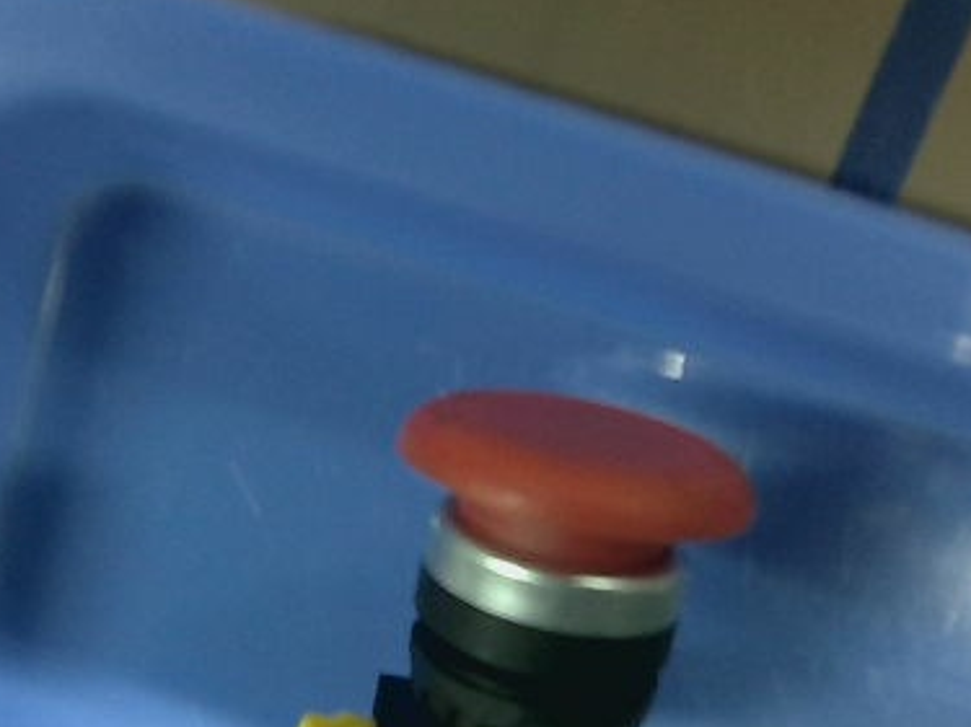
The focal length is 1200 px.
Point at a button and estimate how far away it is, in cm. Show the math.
Position in the image: (578, 474)
Edge pixels: (399, 442), (745, 529)
Apparent span = √((745 - 399)² + (529 - 442)²) = 357 px
Real span ≈ 3.9 cm
Distance from the camera = focal length × real span / apparent span = 1200 × 3.9 / 357 = 13.1 cm
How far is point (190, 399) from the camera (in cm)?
19.7
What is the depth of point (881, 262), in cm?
16.1
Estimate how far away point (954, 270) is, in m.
0.16
